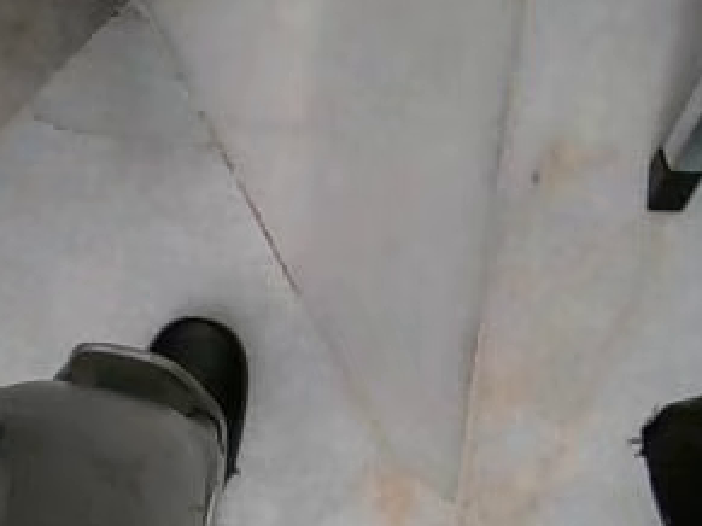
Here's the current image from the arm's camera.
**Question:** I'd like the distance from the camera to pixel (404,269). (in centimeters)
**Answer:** 60.5 cm.

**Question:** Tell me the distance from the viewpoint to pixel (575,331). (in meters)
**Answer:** 0.621 m.

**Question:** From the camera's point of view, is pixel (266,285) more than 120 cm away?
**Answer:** Nope.

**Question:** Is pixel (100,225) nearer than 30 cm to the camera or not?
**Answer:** Nope.

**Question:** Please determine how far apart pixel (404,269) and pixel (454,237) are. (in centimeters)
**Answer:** 3.5 cm.

